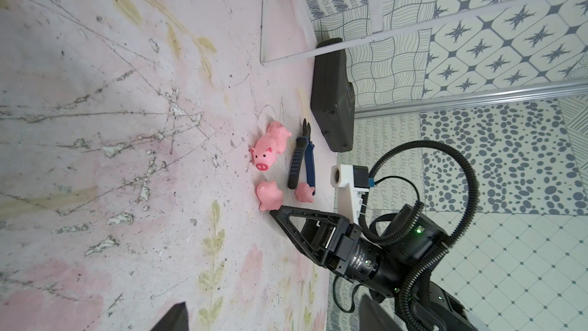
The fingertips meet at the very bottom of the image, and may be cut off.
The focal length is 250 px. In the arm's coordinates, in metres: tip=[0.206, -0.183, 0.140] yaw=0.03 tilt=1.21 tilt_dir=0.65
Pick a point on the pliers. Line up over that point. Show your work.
Pliers: pixel (305, 147)
Spot straight below the gripper: (82, 276)
Gap right in the image ≈ 0.356 m
Gap up in the image ≈ 0.143 m
Image right, in the arm's axes = (cos(yaw), sin(yaw)) = (cos(0.03), sin(0.03)) = (1.000, 0.030)
Image up, in the arm's axes = (-sin(yaw), cos(yaw)) = (-0.030, 1.000)
Move = gap right · image right + gap up · image up = 0.356 · (1.000, 0.030) + 0.143 · (-0.030, 1.000) = (0.352, 0.154) m
New position = tip + move = (0.206, -0.183) + (0.352, 0.154) = (0.558, -0.029) m
Distance to move = √(0.352² + 0.154²) = 0.384 m
Lined up to begin with (within 0.02 m)? 0.384 ≥ 0.02, so no
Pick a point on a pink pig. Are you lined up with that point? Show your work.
Pink pig: pixel (269, 147)
Spot straight below the gripper: (82, 276)
Gap right in the image ≈ 0.186 m
Gap up in the image ≈ 0.109 m
Image right, in the arm's axes = (cos(yaw), sin(yaw)) = (cos(0.03), sin(0.03)) = (1.000, 0.030)
Image up, in the arm's axes = (-sin(yaw), cos(yaw)) = (-0.030, 1.000)
Move = gap right · image right + gap up · image up = 0.186 · (1.000, 0.030) + 0.109 · (-0.030, 1.000) = (0.183, 0.115) m
New position = tip + move = (0.206, -0.183) + (0.183, 0.115) = (0.389, -0.068) m
Distance to move = √(0.183² + 0.115²) = 0.216 m
Lined up (within 0.02 m)? 0.216 ≥ 0.02, so no
